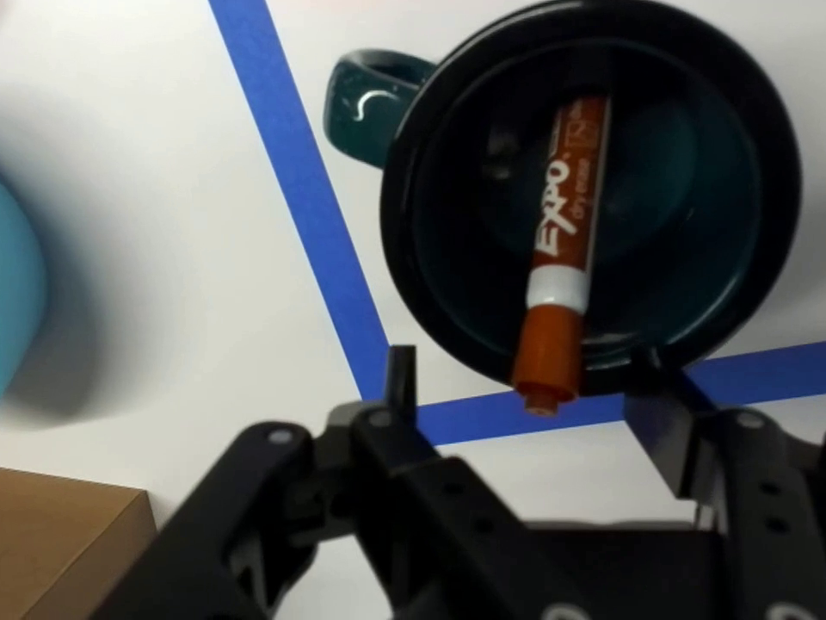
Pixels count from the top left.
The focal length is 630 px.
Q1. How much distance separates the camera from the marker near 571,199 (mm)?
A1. 182 millimetres

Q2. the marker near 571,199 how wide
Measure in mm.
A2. 16 millimetres

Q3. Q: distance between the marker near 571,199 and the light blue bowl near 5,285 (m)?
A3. 0.242 metres

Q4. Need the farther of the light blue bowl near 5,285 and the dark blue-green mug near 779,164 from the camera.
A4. the light blue bowl

